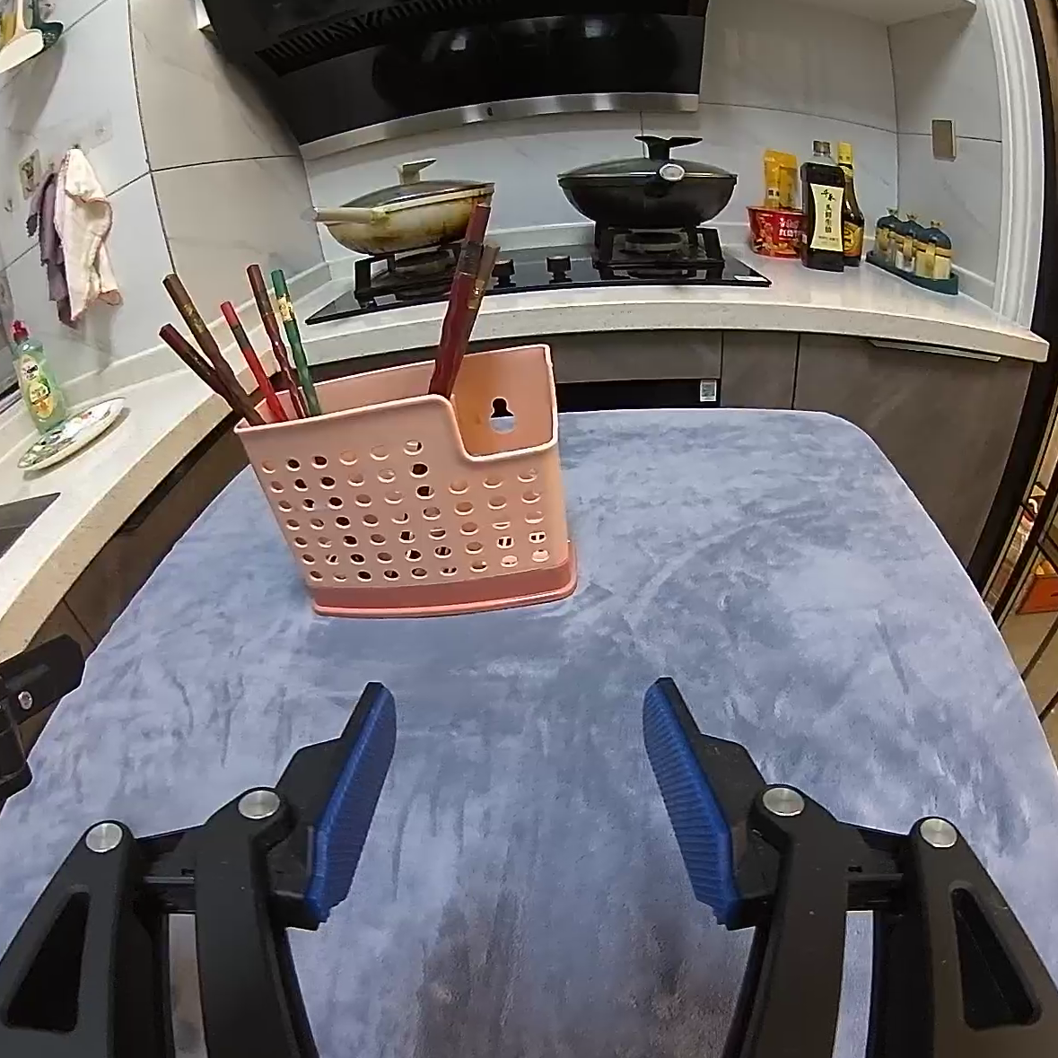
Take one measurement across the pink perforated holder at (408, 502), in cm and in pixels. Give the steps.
True size ≈ 15.8 cm
Edge pixels: (389, 369), (425, 615)
Apparent size = √((425 − 389)² + (615 − 369)²) = 249 px
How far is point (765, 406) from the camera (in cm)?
76.4
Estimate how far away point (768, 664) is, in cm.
28.3
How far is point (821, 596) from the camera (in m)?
0.31
